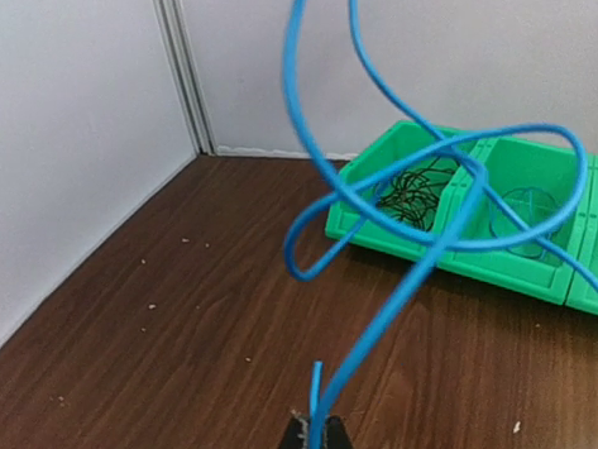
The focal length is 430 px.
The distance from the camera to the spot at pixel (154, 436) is two hundred ninety-nine millimetres.
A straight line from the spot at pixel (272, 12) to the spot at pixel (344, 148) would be two hundred forty-four millimetres long.
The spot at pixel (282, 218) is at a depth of five hundred twenty millimetres.
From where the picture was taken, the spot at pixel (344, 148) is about six hundred seventy-three millimetres away.
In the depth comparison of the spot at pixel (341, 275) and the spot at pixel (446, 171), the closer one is the spot at pixel (341, 275).
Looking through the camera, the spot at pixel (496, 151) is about four hundred twenty-nine millimetres away.
